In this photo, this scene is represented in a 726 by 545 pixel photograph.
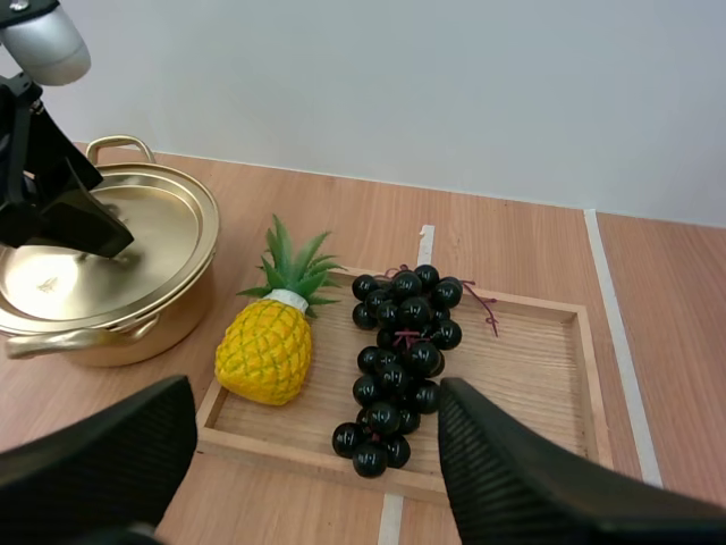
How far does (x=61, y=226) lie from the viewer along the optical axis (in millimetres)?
248

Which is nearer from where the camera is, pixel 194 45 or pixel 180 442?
pixel 180 442

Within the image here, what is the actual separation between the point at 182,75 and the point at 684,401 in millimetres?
516

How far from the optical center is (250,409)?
0.301 meters

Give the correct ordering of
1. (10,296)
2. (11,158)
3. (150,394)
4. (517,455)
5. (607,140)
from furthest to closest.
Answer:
(607,140)
(10,296)
(11,158)
(150,394)
(517,455)

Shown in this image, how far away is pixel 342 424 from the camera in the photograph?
275mm

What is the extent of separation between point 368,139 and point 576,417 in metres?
0.311

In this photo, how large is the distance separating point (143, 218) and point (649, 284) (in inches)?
16.96

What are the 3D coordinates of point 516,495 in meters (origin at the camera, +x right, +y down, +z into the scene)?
(0.024, 0.035, 0.069)

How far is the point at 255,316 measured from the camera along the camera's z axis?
0.284 metres

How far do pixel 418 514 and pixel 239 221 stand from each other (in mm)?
304

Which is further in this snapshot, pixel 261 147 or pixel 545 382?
pixel 261 147

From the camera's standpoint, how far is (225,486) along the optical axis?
0.906ft

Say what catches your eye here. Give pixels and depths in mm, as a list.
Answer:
- tray (533, 376): 323 mm
- pineapple (267, 353): 267 mm

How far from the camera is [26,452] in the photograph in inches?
2.82

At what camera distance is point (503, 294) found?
13.85 inches

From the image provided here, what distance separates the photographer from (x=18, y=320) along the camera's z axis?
26.6cm

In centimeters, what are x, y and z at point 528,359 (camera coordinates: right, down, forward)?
(12.1, 6.3, 33.2)
